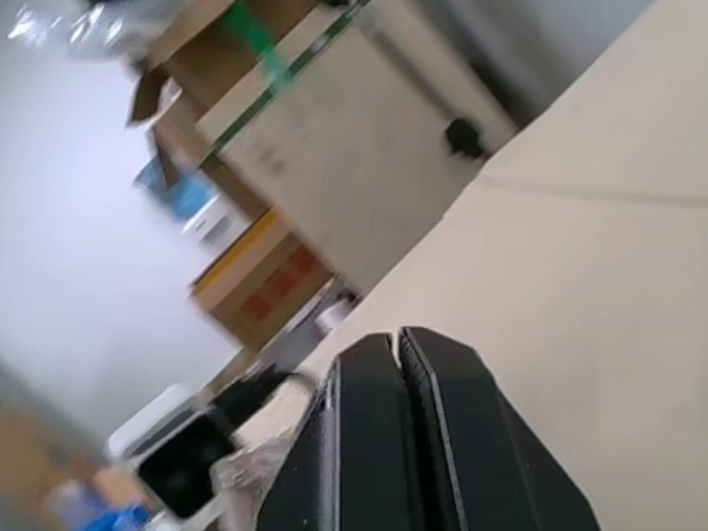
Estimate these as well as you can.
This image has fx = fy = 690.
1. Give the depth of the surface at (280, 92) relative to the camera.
1.179 meters
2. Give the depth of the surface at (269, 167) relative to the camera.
1.200 meters
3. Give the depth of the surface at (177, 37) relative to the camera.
1.116 meters
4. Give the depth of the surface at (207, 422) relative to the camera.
0.298 meters
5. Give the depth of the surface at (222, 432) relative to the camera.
0.300 meters
